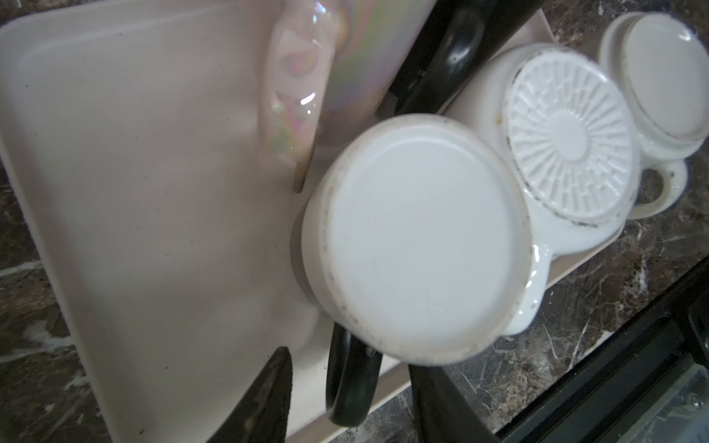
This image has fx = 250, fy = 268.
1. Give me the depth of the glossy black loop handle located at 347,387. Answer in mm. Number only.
102
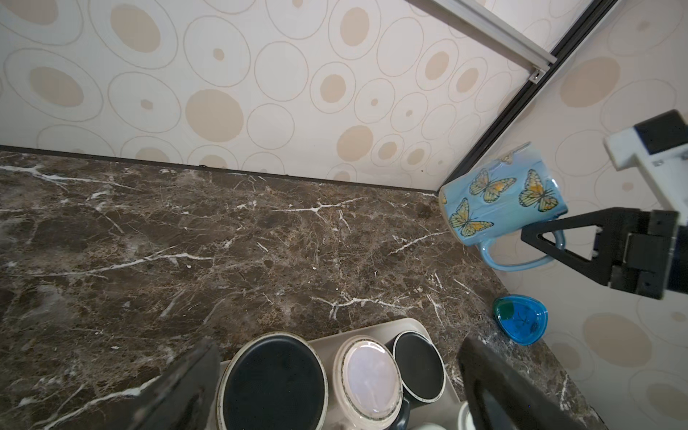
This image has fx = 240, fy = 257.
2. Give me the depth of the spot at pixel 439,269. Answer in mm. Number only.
607
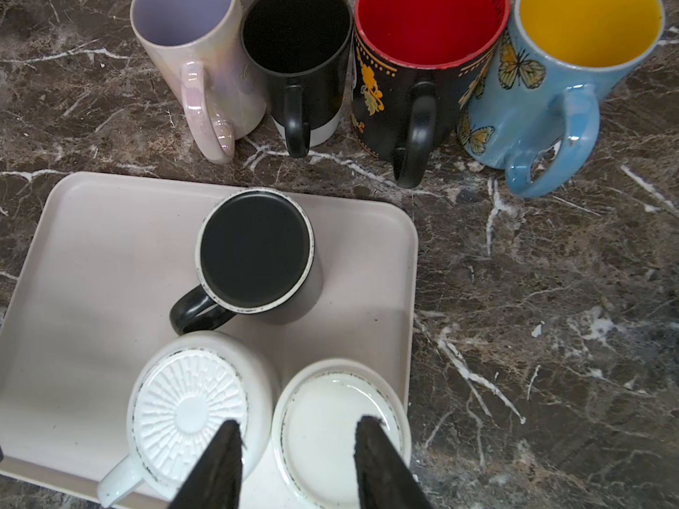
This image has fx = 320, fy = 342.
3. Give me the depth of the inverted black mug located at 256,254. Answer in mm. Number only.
197
